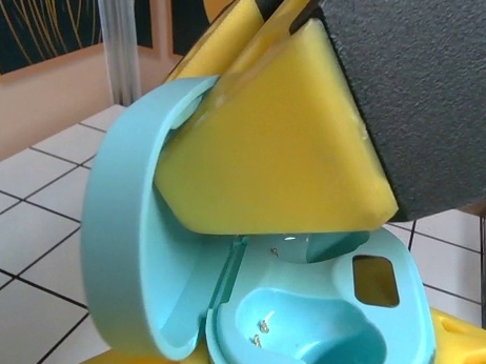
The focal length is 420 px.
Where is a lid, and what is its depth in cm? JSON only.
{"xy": [180, 261], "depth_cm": 7.8}
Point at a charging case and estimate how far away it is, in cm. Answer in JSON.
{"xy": [314, 321], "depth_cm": 7.6}
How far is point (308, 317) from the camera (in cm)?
7.6
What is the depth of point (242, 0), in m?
0.125
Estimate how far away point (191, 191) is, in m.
0.070
